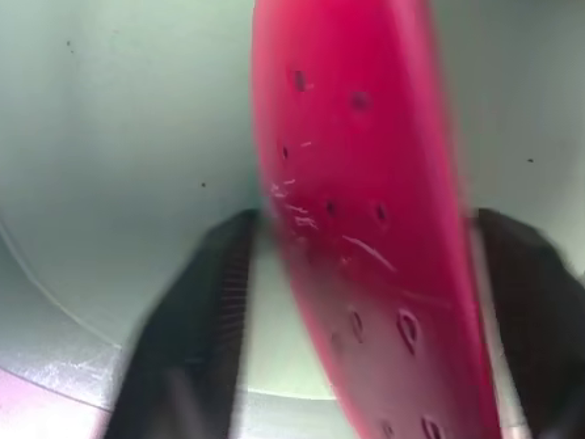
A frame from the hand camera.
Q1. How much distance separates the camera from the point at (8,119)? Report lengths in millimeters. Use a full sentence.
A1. The range from the camera to the point at (8,119) is 117 millimeters.

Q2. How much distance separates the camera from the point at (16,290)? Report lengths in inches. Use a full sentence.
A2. The depth of the point at (16,290) is 5.1 inches.

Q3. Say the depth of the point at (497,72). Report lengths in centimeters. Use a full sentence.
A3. In this image, the depth of the point at (497,72) is roughly 12.0 centimeters.

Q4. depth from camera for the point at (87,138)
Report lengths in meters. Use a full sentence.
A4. Looking through the camera, the point at (87,138) is about 0.119 meters away.

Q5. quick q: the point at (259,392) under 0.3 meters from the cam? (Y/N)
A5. Y

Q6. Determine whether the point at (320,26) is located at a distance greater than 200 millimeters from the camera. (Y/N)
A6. N

